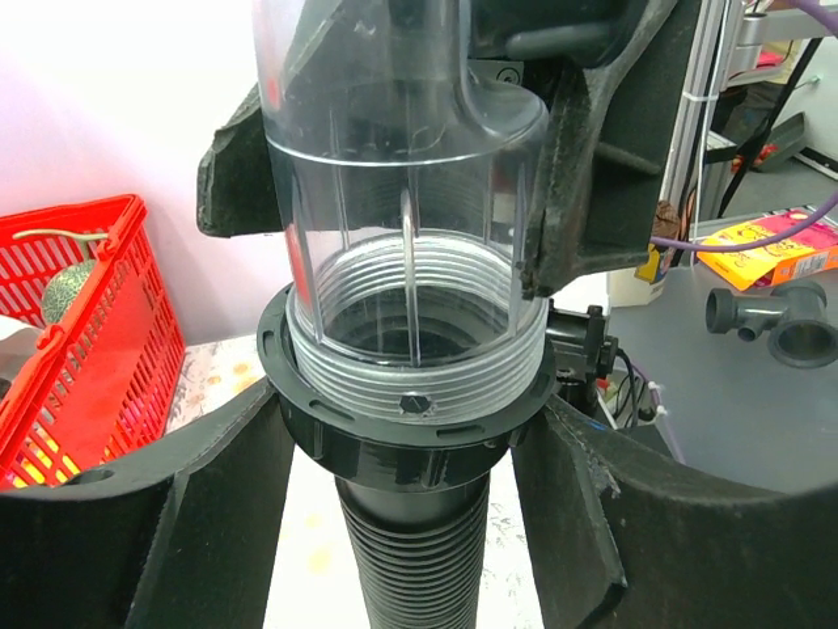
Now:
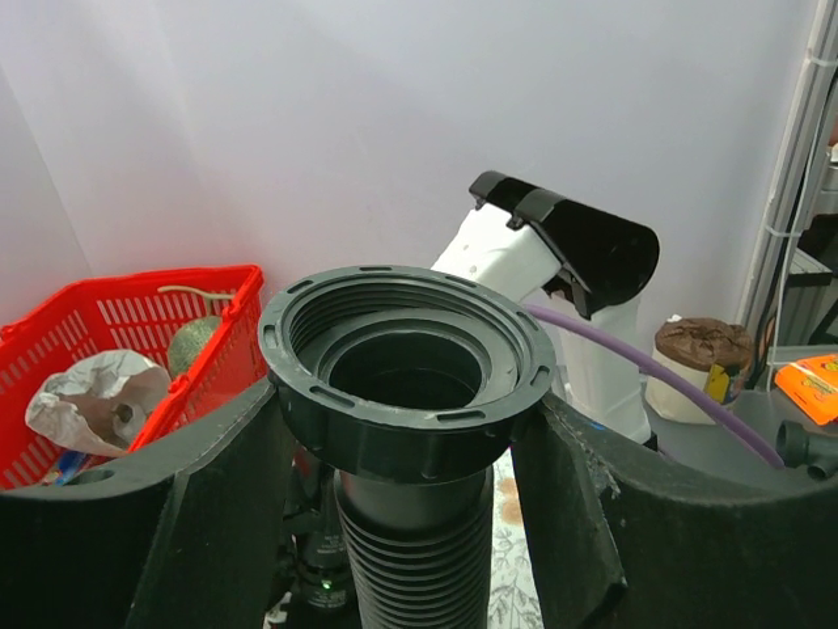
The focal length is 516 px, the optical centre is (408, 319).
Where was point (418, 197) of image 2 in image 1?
hidden
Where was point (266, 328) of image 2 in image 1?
moved
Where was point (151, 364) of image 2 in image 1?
[22, 326]
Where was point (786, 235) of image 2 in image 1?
[704, 99]
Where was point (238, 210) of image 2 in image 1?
[98, 128]
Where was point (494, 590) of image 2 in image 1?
hidden
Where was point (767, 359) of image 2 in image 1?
[689, 235]
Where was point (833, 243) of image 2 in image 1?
[731, 119]
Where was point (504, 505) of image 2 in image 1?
hidden
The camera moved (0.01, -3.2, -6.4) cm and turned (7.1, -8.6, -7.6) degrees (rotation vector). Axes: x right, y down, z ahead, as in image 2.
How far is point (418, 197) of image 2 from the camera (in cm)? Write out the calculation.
Same point in image 1: hidden, so can't triangulate
Estimated depth ≈ 72.5 cm
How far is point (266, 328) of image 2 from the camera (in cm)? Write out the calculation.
Same point in image 1: it moved, so can't triangulate
Estimated depth ≈ 11.9 cm
